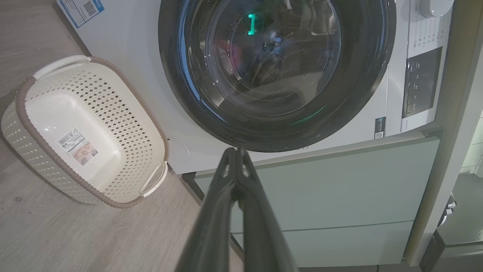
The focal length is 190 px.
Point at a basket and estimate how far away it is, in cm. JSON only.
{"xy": [124, 113], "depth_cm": 49.3}
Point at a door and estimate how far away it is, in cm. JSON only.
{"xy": [362, 95], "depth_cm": 40.3}
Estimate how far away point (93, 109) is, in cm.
47.8
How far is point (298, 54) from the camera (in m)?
0.425
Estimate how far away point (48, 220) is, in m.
0.359
